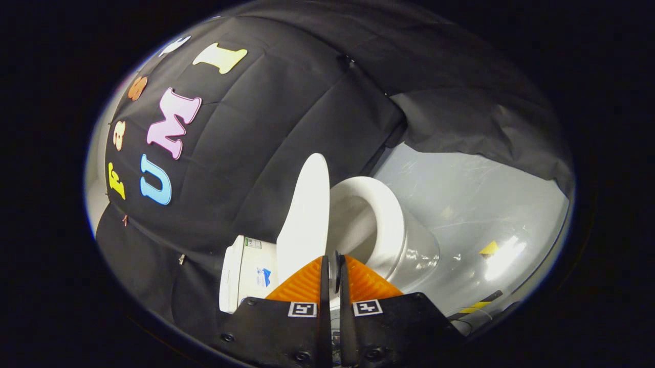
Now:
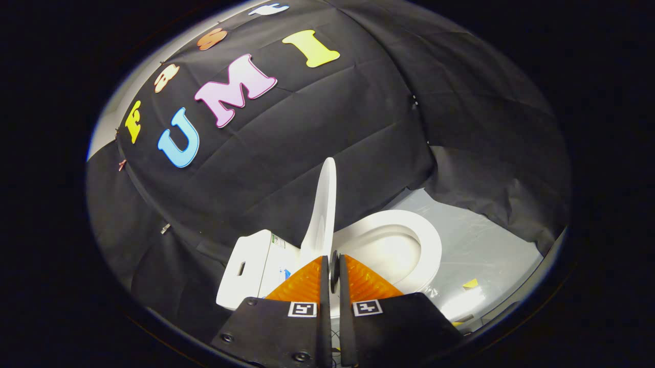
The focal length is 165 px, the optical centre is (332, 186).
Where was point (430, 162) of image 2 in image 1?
[398, 113]
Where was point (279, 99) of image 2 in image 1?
[210, 114]
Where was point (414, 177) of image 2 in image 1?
[385, 133]
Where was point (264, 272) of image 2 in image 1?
[240, 275]
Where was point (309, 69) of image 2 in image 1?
[224, 75]
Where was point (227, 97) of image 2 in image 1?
[170, 130]
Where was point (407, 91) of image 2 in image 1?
[335, 53]
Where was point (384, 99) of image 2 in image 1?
[309, 70]
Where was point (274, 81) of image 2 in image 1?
[199, 100]
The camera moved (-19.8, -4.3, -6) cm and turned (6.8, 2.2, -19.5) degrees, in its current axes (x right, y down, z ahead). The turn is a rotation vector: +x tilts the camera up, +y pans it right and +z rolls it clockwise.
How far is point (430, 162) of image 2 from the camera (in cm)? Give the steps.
Match in image 1: (398, 113)
Lens distortion: too large to triangulate
Depth ≈ 101.5 cm
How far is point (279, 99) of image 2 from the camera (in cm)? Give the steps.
Match in image 1: (210, 114)
Lens distortion: too large to triangulate
Depth ≈ 62.2 cm
